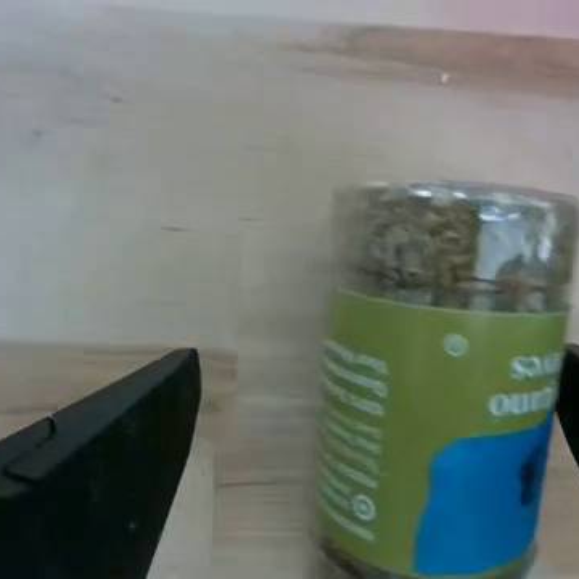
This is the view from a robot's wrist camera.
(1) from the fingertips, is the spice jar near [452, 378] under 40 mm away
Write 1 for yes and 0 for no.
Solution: 1
